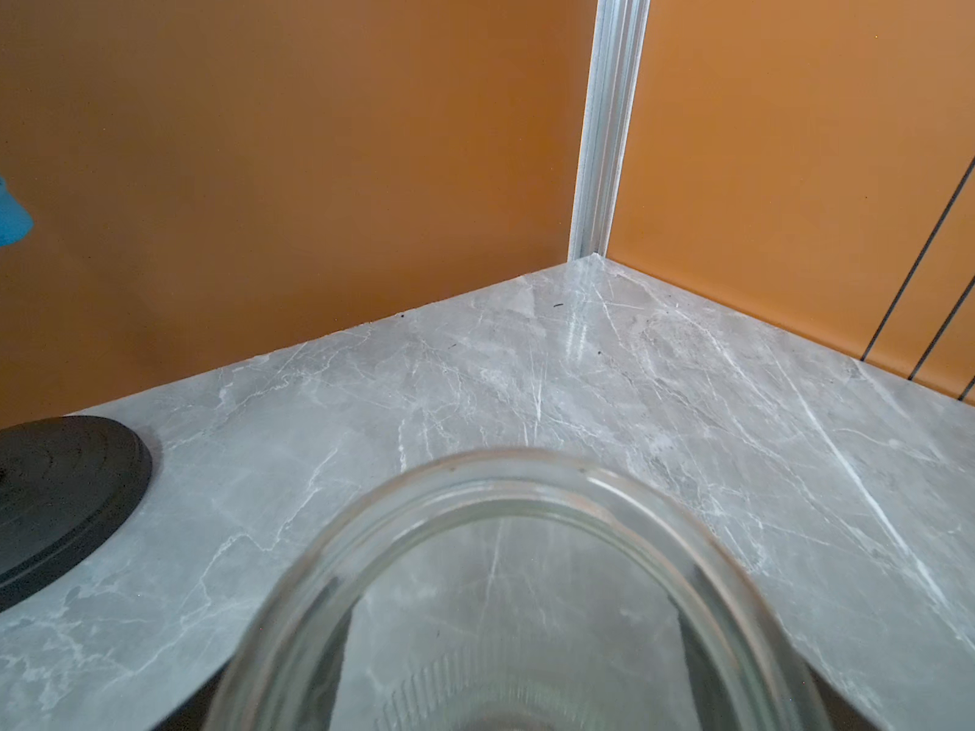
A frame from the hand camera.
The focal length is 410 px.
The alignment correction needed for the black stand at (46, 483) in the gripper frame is 23 cm left and 5 cm down.
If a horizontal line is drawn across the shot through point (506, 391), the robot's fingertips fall below it.
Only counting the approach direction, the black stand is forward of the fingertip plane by 9 cm.
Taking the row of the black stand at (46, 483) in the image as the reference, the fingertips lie below it.
